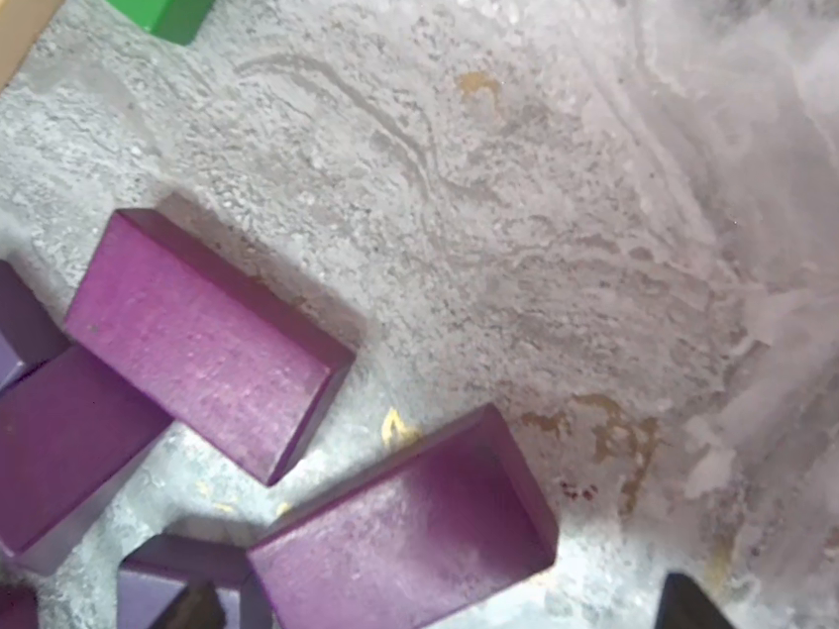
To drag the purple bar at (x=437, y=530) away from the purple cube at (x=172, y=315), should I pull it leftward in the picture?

no

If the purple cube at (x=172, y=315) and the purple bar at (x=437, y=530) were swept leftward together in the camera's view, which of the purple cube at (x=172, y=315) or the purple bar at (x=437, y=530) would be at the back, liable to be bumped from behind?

the purple bar

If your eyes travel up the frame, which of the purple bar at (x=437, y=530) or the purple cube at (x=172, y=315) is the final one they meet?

the purple cube

